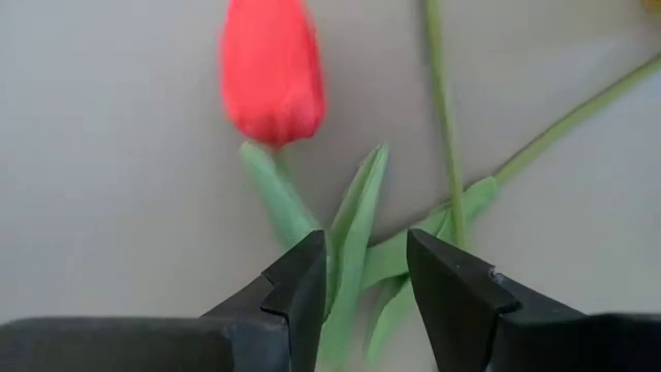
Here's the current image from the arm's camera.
### Is the straight-line distance from the robot's fingertips to the green stem located at column 589, row 109 more than 8 in?
no

### Which way must the red fabric tulip located at column 272, row 86 move, left or right in the image, to line up with the gripper?
right

### Given the green leaf located at column 349, row 233, is the green stem located at column 589, row 109 left or right of it in the image?
right

### Image-space vertical direction needed to move the green leaf located at column 349, row 233 onto the red fabric tulip located at column 272, row 86: up or down?
up

